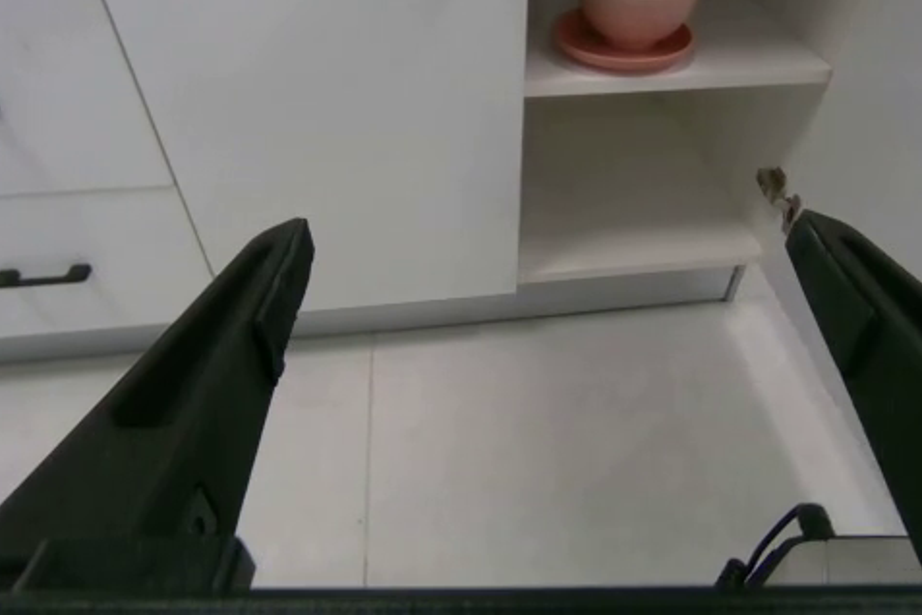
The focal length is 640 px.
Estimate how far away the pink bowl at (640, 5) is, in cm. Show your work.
Real size ≈ 12.5 cm
Edges: (581, 3), (693, 7)
Size in the image = √((693 − 581)² + (7 − 3)²) = 112 px
Depth = focal length × real size ÷ size in the image = 640 × 12.5 ÷ 112 = 71.4 cm
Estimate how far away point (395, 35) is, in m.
0.608
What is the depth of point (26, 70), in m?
0.596
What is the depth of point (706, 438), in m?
0.809
